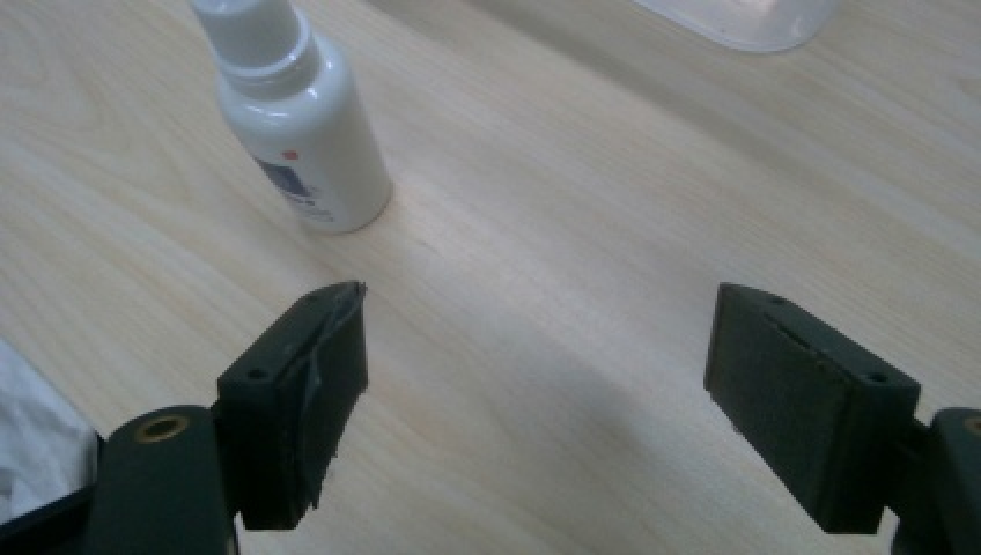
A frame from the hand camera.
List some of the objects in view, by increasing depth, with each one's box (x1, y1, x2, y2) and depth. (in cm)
1. white plastic bottle: [192, 0, 391, 234], 10.4 cm
2. white cloth: [0, 340, 97, 525], 13.1 cm

